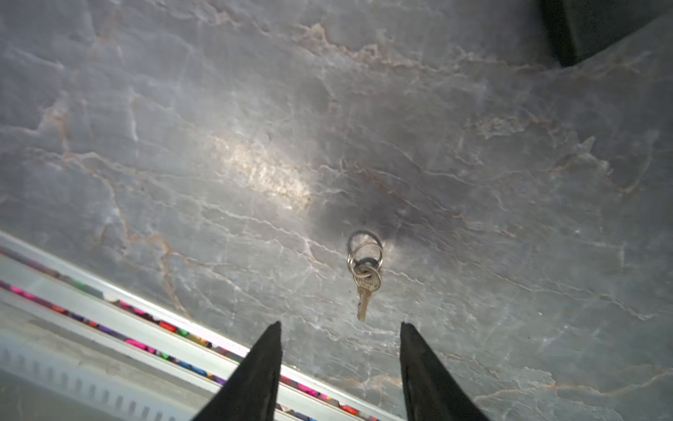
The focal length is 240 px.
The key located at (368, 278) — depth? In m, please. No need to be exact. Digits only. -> 0.14
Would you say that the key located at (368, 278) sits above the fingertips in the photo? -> yes
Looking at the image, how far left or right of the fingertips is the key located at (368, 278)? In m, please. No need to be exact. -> right 0.02
